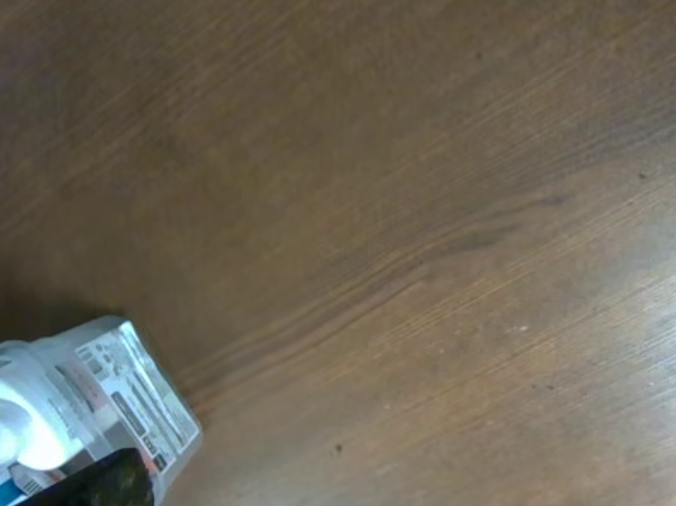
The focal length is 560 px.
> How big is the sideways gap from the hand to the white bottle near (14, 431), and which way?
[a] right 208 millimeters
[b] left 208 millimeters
b
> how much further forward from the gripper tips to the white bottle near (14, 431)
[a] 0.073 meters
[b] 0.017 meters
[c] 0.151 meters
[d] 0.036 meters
c
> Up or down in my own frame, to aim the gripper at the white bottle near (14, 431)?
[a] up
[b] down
b
